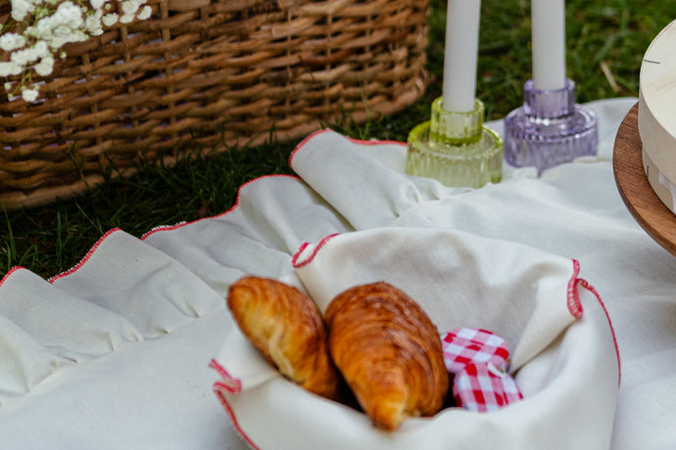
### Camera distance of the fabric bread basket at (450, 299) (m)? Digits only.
1.11

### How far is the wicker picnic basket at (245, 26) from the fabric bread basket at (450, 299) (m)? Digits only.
0.31

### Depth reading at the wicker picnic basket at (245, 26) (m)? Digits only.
1.34

